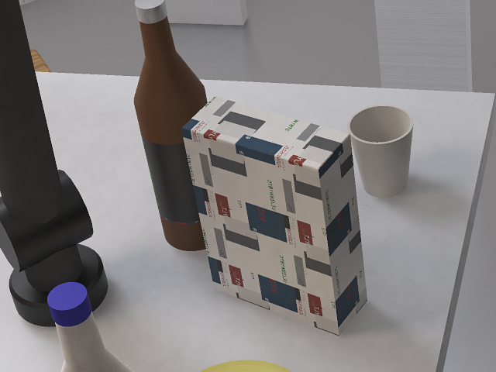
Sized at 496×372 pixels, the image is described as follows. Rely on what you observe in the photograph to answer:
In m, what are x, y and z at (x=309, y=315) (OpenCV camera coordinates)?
(0.063, 0.131, 1.298)

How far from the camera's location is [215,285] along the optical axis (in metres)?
1.363

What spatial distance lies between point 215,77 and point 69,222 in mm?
2090

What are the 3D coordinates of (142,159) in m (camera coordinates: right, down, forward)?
(-0.130, -0.033, 1.569)

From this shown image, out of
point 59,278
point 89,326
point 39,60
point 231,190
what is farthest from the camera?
point 39,60

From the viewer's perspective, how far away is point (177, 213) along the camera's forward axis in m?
1.391

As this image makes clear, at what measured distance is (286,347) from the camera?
1290 millimetres

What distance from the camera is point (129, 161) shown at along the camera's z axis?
5.146ft

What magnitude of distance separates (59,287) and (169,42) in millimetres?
403

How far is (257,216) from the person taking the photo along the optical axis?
1.249m

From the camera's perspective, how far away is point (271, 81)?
3313 mm

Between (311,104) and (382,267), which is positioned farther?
(311,104)

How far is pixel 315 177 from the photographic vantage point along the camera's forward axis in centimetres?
116.5

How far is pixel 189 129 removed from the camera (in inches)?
48.43

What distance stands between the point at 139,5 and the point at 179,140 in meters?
0.151

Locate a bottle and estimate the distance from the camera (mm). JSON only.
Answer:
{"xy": [163, 122], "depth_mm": 1313}

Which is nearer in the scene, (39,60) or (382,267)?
(382,267)

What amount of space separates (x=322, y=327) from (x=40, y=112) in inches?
14.07
